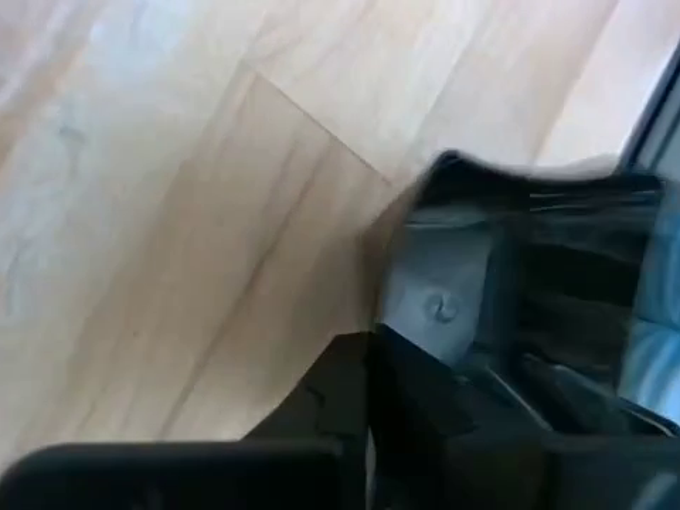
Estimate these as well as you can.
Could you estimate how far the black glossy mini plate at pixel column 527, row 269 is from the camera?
130 mm
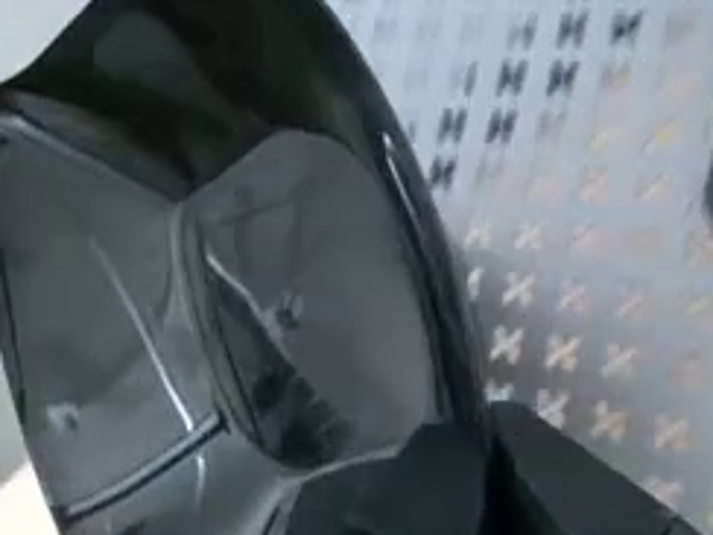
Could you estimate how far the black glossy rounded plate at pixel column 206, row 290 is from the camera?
158 mm
